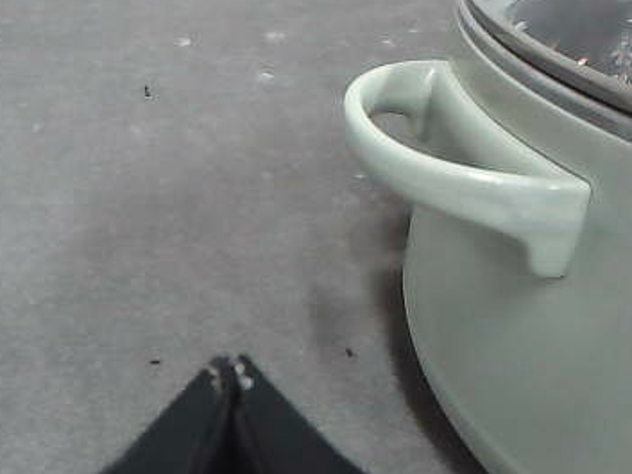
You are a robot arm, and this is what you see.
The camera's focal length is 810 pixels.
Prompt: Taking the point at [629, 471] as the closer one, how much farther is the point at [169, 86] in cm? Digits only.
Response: 30.1

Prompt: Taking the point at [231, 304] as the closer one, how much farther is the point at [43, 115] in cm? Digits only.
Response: 13.6

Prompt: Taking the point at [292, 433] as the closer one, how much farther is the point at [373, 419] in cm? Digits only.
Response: 18.2

